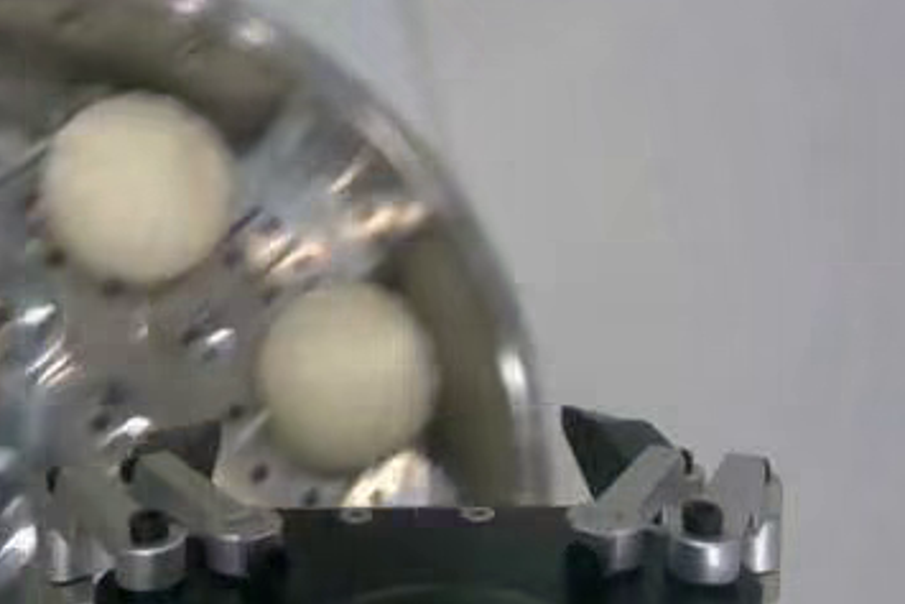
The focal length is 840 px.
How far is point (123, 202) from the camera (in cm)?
30.9
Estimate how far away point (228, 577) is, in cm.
14.7
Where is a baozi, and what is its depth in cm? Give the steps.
Pixel: (347, 373)
Edges: (304, 297), (388, 454)
Span in the image = sqrt((388 - 304)^2 + (454 - 297)^2) = 178 px
True span: about 7.2 cm
Depth = focal length * true span / span in the image = 840 * 7.2 / 178 = 34.0 cm
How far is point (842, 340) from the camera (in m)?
0.44
